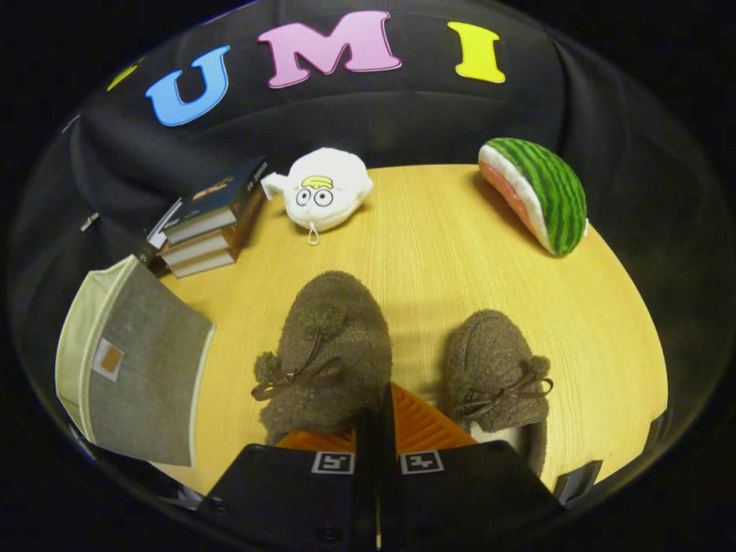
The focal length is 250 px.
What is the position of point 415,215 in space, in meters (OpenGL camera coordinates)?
(0.083, 0.125, -0.430)

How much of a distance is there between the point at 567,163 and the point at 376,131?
715 millimetres

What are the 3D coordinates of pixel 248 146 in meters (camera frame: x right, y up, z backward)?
(-0.362, 0.447, -0.598)

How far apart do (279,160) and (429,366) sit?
73.6 cm

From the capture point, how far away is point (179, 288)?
0.400m

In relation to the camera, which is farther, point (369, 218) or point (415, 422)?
point (369, 218)

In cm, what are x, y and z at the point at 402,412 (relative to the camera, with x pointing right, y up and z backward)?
(1.6, -7.4, -10.2)

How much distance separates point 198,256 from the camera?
1.262 ft

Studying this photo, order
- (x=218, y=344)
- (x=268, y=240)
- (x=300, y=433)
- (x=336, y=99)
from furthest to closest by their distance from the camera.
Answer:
(x=336, y=99), (x=268, y=240), (x=218, y=344), (x=300, y=433)

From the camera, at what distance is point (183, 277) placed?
416 millimetres

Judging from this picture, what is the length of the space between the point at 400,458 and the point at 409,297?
24.8 centimetres

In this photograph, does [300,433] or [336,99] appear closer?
[300,433]

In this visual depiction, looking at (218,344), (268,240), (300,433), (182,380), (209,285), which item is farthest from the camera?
(268,240)

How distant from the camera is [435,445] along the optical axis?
0.071 meters

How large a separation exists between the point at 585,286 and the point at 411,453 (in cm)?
35.4

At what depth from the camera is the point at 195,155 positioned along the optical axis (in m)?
0.573

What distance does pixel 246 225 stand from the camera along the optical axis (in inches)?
18.33

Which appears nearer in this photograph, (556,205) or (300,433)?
(300,433)

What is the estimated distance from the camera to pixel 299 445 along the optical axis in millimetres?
74

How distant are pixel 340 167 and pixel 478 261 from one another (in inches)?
11.19

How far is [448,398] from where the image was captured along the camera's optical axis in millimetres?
203

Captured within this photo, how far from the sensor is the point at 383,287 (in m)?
0.321

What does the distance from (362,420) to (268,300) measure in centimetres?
28.7
